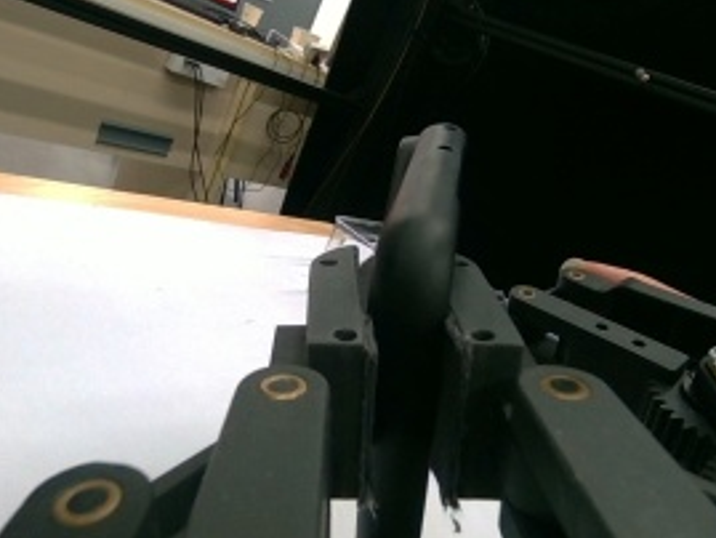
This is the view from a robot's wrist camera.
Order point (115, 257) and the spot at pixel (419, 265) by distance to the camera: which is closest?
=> The spot at pixel (419, 265)
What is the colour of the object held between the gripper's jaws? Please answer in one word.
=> Black
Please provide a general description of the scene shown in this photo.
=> A robotic gripper with dark fingers grasps a smooth, rounded object above a pale work surface with a wood-coloured edge. Part of another mechanical device is visible on the right, in front of a dark backdrop. In the upper left background, cables hang against a beige wall beneath a cluttered shelf or worktop.
